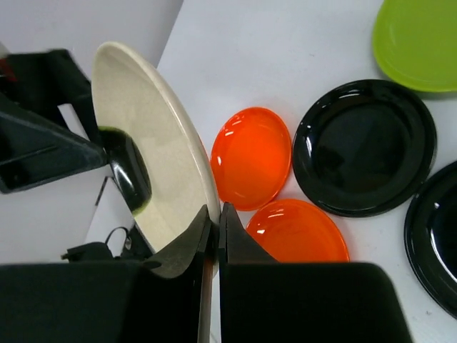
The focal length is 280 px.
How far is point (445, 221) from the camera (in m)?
0.244
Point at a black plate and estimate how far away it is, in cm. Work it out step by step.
Location: (365, 139)
Opposite edges: (293, 148), (435, 148)
Span in pixels = 435 − 293 = 142 px
True span ≈ 14.5 cm
Distance = focal length × true span ÷ span in pixels = 280 × 14.5 ÷ 142 = 28.6 cm
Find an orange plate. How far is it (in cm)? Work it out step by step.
Location: (251, 153)
Opposite edges: (250, 108), (250, 209)
Span in pixels = 209 − 108 = 101 px
True span ≈ 14.7 cm
Distance = focal length × true span ÷ span in pixels = 280 × 14.7 ÷ 101 = 40.8 cm
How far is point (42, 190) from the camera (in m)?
0.676
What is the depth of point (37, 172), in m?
0.216
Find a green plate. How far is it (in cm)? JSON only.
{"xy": [415, 33], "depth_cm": 28.2}
